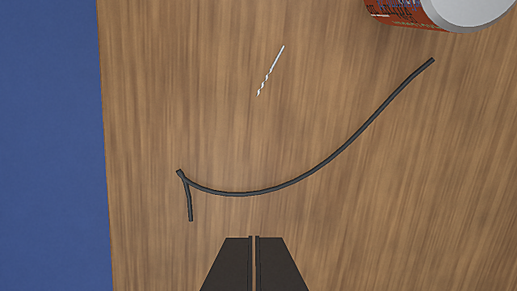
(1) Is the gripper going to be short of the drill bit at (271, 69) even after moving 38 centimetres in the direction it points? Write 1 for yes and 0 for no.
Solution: 0
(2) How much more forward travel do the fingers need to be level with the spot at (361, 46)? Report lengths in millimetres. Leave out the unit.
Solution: 237
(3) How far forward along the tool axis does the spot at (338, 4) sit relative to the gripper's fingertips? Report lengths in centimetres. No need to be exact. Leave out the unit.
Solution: 24
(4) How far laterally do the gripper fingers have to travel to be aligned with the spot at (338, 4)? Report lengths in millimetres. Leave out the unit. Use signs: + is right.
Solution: +76
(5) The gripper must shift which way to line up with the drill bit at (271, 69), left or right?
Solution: right
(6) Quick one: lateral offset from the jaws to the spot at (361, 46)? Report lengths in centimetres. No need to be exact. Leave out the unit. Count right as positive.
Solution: +10
